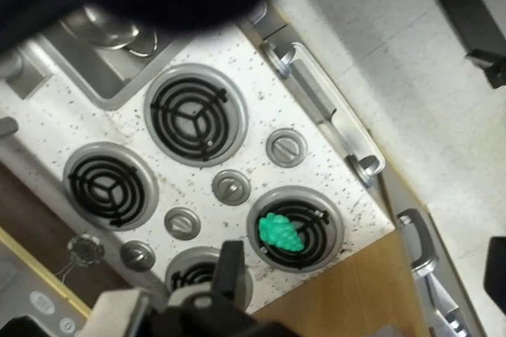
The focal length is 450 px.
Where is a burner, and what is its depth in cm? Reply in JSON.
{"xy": [196, 114], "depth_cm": 56.4}
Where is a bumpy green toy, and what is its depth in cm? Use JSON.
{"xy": [280, 236], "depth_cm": 56.6}
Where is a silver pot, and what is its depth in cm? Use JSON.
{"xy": [109, 32], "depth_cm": 54.7}
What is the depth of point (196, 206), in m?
0.627
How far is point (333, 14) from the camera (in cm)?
103.4
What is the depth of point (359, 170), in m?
0.600
